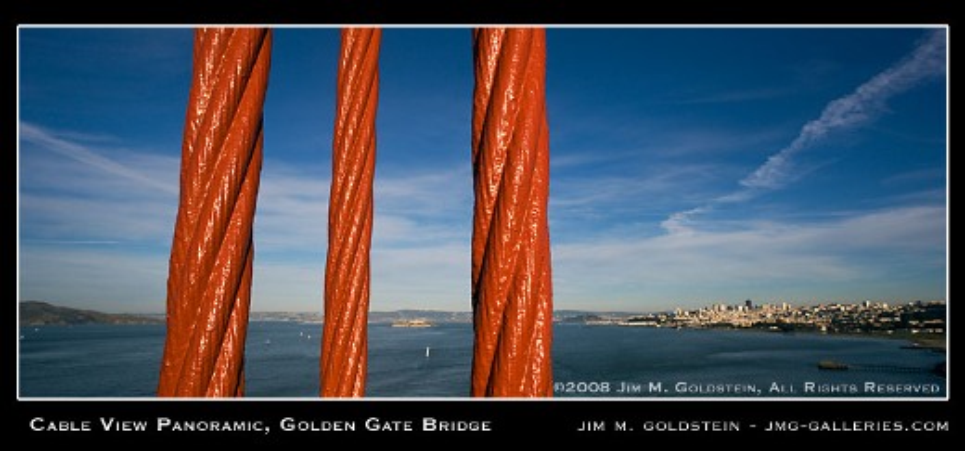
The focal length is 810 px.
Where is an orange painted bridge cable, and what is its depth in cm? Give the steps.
Position in the image: (349, 218)
Edge pixels: (342, 396), (360, 28)
Apparent span = √((360 − 342)² + (396 − 28)²) = 368 px
Physical span ≈ 56.0 cm
Distance = focal length × physical span ÷ apparent span = 810 × 56.0 ÷ 368 = 123.3 cm
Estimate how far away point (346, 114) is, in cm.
123.7
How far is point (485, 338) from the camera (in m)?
0.980
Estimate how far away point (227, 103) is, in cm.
104.2
